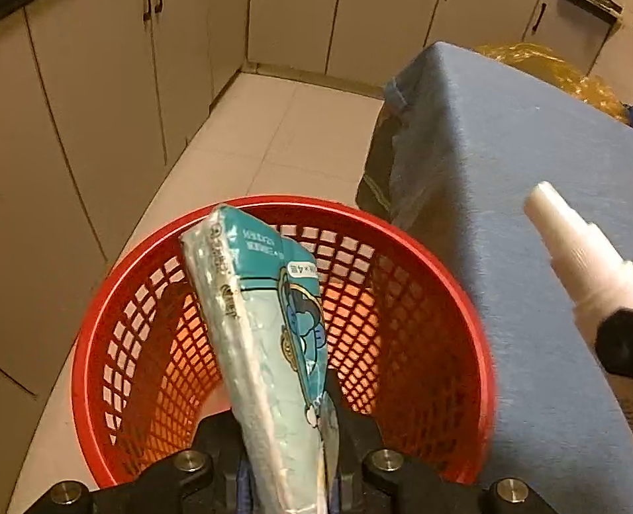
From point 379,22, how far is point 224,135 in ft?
2.493

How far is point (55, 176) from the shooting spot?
2.116 ft

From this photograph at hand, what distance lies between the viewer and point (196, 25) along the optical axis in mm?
1053

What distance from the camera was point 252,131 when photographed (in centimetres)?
142.8

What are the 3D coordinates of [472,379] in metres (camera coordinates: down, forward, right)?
(0.061, 0.190, 0.080)

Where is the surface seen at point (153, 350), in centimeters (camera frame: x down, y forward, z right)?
(5.8, 23.4, -10.0)

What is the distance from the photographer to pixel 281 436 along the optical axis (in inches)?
2.85

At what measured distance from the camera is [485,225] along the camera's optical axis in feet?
0.870

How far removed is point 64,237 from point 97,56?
14.95 inches

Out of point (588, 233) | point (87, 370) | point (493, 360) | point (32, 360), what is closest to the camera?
point (588, 233)

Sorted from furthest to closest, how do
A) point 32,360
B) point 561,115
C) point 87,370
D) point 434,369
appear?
point 32,360, point 561,115, point 434,369, point 87,370

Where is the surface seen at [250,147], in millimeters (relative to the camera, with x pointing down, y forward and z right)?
(-383, 1375, -226)

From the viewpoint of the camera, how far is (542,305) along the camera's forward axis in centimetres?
23.3

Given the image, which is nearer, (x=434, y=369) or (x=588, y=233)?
(x=588, y=233)

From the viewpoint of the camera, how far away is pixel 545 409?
0.189 meters

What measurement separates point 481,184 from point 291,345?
25.6 centimetres

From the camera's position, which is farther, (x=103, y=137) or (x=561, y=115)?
(x=103, y=137)

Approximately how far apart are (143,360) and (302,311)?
166 millimetres

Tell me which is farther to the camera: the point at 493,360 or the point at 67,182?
the point at 67,182

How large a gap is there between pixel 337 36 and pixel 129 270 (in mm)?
1583

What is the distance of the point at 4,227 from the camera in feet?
1.736

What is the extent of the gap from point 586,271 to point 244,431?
105 millimetres

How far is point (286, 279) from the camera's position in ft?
0.312
